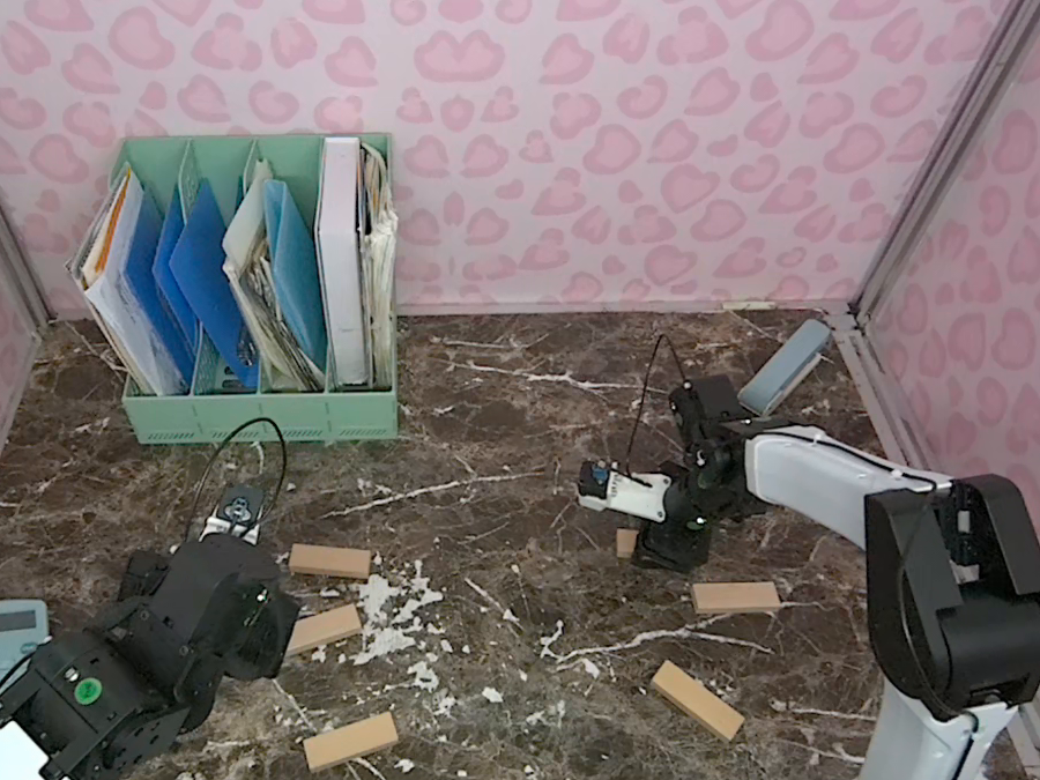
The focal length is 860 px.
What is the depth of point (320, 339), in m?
1.07
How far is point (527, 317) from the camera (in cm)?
122.2
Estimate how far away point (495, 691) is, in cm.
89.1
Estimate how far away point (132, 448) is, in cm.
109.2
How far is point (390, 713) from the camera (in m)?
0.87
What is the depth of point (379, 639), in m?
0.93
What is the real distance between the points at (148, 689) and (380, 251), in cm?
56.5
